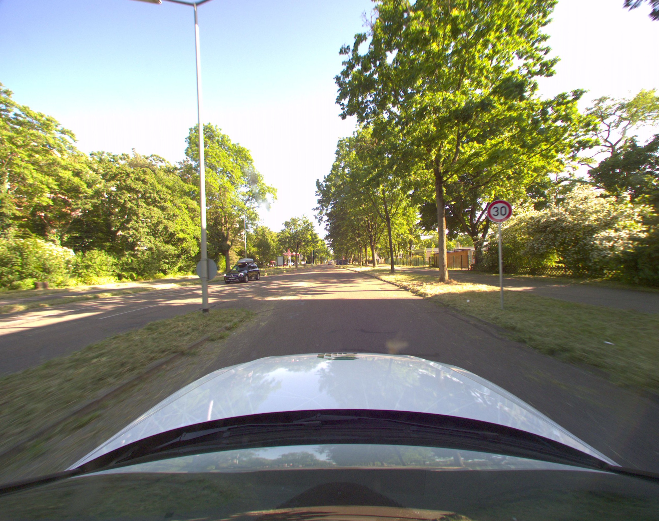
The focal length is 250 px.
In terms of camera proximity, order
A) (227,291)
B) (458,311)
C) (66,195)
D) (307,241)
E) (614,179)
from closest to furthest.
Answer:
(458,311)
(227,291)
(614,179)
(66,195)
(307,241)

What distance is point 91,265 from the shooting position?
21.1m

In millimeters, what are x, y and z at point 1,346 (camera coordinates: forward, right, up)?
(5045, -6802, -1772)

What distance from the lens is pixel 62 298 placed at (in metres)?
13.1

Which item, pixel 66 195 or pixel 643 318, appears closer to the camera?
pixel 643 318

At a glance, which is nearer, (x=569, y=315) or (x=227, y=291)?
(x=569, y=315)

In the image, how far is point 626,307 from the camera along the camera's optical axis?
18.9 ft

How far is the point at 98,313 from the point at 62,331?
2958 mm

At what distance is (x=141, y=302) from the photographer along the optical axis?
35.7 ft

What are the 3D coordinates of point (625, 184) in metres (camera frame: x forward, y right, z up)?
(20.28, 23.97, 6.09)

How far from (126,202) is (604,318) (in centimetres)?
3243

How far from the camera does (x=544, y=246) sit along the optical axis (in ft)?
41.6

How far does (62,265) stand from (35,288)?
14.9ft

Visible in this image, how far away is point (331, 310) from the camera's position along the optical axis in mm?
7560

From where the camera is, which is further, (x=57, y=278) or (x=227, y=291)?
(x=57, y=278)

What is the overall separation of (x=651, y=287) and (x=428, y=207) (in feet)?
55.0

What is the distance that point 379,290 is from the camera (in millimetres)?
12296

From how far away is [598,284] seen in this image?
32.8 feet

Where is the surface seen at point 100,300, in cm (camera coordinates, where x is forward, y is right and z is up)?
(1232, -1169, -207)

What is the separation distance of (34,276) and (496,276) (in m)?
32.1

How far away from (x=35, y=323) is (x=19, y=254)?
54.7 ft

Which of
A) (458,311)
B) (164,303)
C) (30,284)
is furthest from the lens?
(30,284)

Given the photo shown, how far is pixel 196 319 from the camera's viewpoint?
19.9 ft
